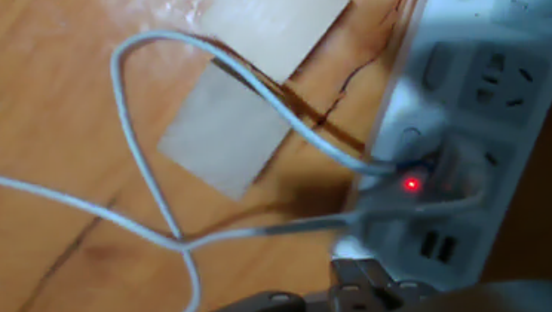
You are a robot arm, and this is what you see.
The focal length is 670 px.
### I need to know: is the point at (264,97) nearer the camera than the point at (11,201) is?
Yes

### From the point at (264,97), how far is the point at (116,235) in mm?
Approximately 134 mm

### What's the distance from my viewpoint to the point at (54,266) in mm?
Approximately 382 mm

### How far off is the point at (116,235) from whoever took this picture in mm?
Approximately 376 mm

